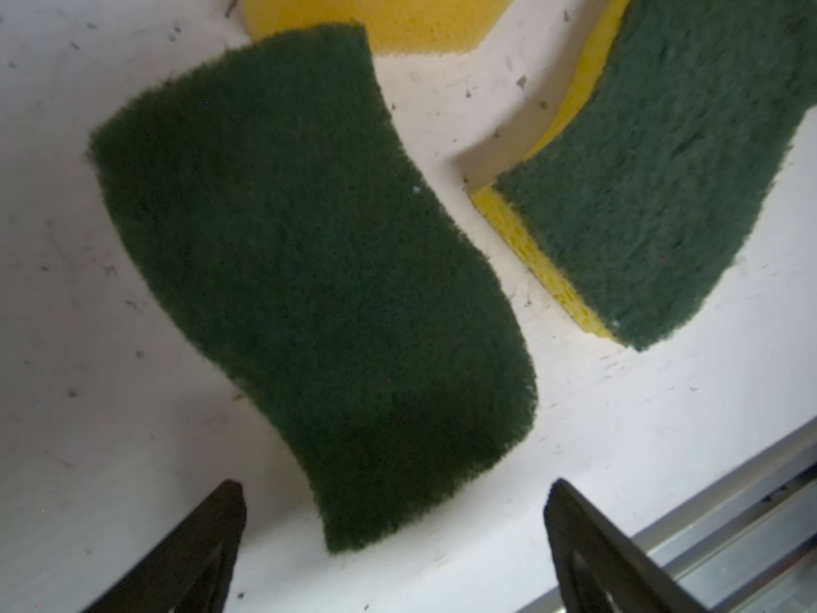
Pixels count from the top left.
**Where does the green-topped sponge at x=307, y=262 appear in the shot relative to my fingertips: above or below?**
Above.

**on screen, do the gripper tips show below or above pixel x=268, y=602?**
Above.

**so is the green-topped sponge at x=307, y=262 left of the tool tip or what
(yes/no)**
Yes.

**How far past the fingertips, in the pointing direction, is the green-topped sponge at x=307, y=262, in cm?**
1.4

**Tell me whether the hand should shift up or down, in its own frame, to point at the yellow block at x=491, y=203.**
up

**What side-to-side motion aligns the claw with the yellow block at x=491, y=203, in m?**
right: 0.030

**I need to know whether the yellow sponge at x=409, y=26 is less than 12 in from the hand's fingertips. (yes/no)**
Yes.

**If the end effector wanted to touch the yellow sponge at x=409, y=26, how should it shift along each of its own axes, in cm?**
right: 0.6, up: 10.7 and forward: 5.2

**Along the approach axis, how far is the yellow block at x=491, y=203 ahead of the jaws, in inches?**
1.5

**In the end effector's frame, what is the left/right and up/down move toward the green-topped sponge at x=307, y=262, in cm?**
left: 1.9 and up: 5.9

